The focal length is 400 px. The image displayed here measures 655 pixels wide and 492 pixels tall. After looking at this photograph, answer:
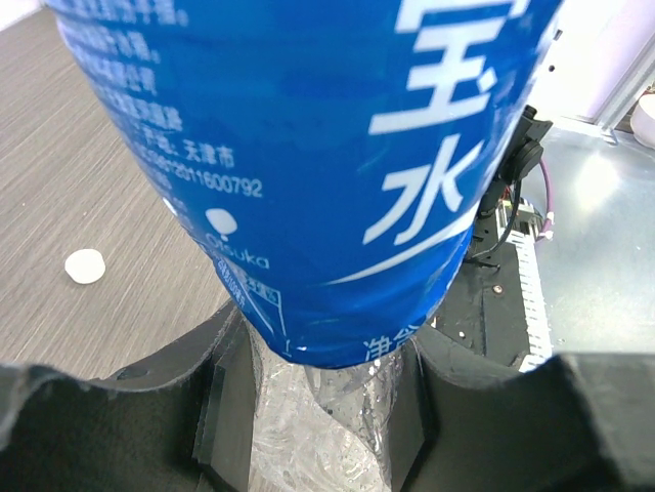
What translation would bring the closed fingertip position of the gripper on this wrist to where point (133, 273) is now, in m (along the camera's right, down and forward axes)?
(-0.185, 0.006, 0.236)

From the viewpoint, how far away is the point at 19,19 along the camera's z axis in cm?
67.0

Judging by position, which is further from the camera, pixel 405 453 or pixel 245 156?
pixel 405 453

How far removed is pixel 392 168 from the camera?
50 mm

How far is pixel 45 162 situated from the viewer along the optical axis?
18.19 inches

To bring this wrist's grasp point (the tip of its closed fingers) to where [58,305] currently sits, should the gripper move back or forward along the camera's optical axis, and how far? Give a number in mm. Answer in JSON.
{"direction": "forward", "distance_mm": 204}

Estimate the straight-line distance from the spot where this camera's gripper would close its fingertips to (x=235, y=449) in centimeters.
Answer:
6.3

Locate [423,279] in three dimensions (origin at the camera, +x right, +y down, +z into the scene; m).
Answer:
(0.016, 0.005, 0.070)

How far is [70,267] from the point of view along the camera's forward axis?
374 mm

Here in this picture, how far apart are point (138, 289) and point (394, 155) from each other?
1.243 feet

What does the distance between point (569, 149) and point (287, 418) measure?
0.686 meters

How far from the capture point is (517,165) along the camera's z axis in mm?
406

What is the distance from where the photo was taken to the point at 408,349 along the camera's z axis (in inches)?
3.63

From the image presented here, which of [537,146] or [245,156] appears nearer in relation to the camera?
[245,156]

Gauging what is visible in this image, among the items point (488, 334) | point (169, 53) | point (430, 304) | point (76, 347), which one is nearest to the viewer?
point (169, 53)

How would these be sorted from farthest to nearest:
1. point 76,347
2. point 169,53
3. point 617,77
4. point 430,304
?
point 617,77
point 76,347
point 430,304
point 169,53

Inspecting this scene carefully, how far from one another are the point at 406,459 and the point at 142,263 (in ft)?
1.195

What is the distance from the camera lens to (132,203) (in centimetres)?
44.1

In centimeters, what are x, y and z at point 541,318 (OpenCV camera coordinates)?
(22.4, 7.3, 41.9)

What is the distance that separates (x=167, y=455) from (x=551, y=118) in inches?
31.24

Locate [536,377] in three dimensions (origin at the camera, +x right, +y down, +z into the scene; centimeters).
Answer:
(2.1, 1.3, 4.1)

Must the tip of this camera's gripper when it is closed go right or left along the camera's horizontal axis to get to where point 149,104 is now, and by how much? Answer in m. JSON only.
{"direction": "left", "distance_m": 0.018}

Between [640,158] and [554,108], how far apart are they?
0.158 m

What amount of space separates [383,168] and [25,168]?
1.768 feet

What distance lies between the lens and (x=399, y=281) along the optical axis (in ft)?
0.219

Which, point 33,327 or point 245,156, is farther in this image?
point 33,327

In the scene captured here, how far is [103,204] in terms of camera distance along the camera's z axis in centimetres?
43.5
